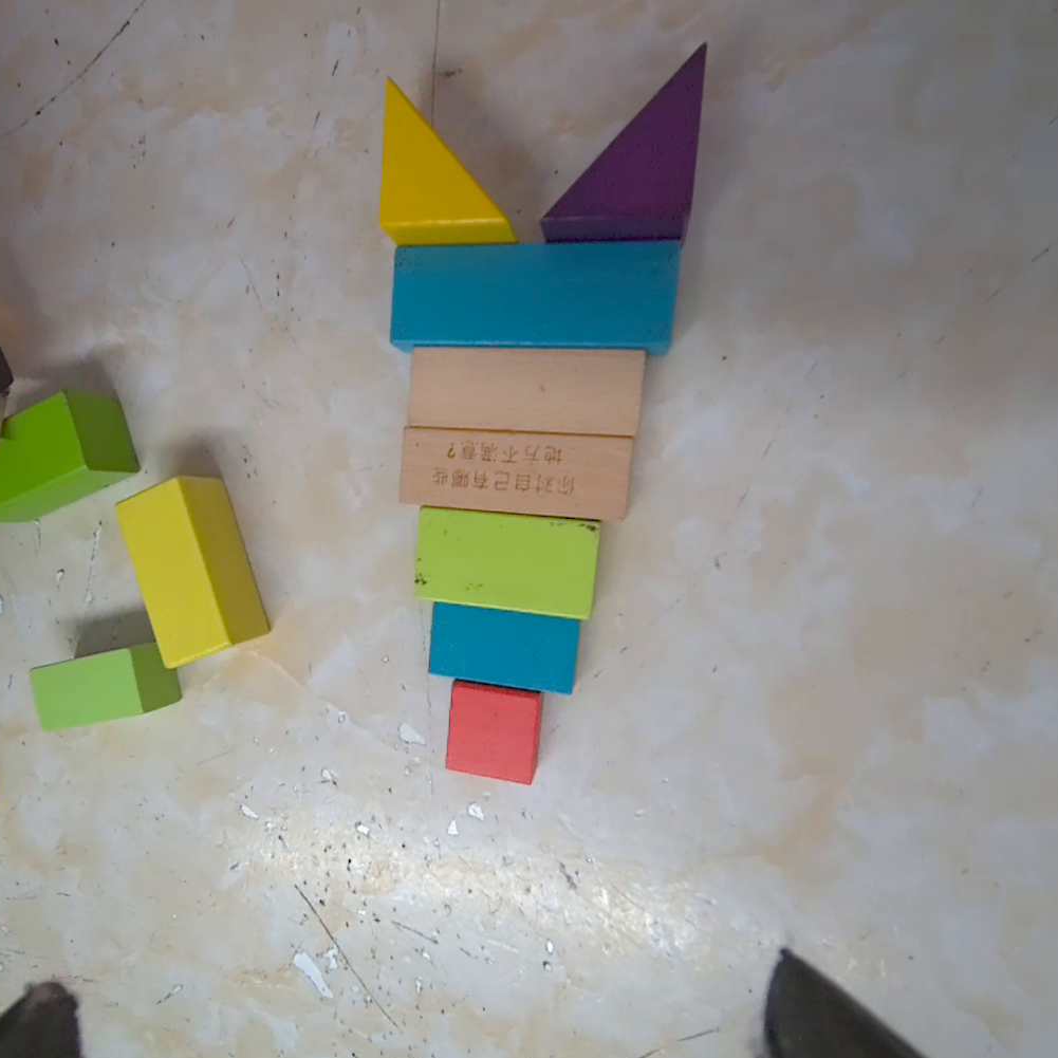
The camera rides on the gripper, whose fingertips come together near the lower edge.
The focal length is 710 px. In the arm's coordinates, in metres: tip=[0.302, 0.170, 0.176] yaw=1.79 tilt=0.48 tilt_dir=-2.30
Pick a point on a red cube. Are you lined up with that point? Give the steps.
Red cube: pixel (494, 716)
Spot straight below the gripper: (563, 734)
Error right in the picture ≈ -0.022 m
Error up in the picture ≈ 0.007 m
Picture right, in the arm's axes = (cos(yaw), sin(yaw)) = (cos(1.79), sin(1.79)) = (-0.217, 0.976)
Picture up, in the arm's axes = (-sin(yaw), cos(yaw)) = (-0.976, -0.217)
Move = error right × picture right + error up × picture up = -0.022 × (-0.217, 0.976) + 0.007 × (-0.976, -0.217) = (-0.002, -0.023) m
Goal = tip + move = (0.302, 0.170) + (-0.002, -0.023) = (0.300, 0.147) m
Length of the move = √((-0.002)² + (-0.023)²) = 0.023 m
Lined up (within 0.02 m)? 0.023 ≥ 0.02, so no
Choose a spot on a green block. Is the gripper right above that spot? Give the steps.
Green block: pixel (494, 561)
Spot straight below the gripper: (563, 734)
Error right in the picture ≈ -0.022 m
Error up in the picture ≈ 0.056 m
Picture right, in the arm's axes = (cos(yaw), sin(yaw)) = (cos(1.79), sin(1.79)) = (-0.217, 0.976)
Picture up, in the arm's axes = (-sin(yaw), cos(yaw)) = (-0.976, -0.217)
Move = error right × picture right + error up × picture up = -0.022 × (-0.217, 0.976) + 0.056 × (-0.976, -0.217) = (-0.050, -0.034) m
Goal = tip + move = (0.302, 0.170) + (-0.050, -0.034) = (0.252, 0.136) m
Length of the move = √((-0.050)² + (-0.034)²) = 0.060 m
Lined up (within 0.02 m)? 0.060 ≥ 0.02, so no
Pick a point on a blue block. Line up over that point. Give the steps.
Blue block: pixel (536, 293)
Spot straight below the gripper: (563, 734)
Error right in the picture ≈ -0.010 m
Error up in the picture ≈ 0.134 m
Picture right, in the arm's axes = (cos(yaw), sin(yaw)) = (cos(1.79), sin(1.79)) = (-0.217, 0.976)
Picture up, in the arm's axes = (-sin(yaw), cos(yaw)) = (-0.976, -0.217)
Move = error right × picture right + error up × picture up = -0.010 × (-0.217, 0.976) + 0.134 × (-0.976, -0.217) = (-0.129, -0.039) m
Goal = tip + move = (0.302, 0.170) + (-0.129, -0.039) = (0.173, 0.131) m
Length of the move = √((-0.129)² + (-0.039)²) = 0.135 m
Already lined up (within 0.02 m)? 0.135 ≥ 0.02, so no
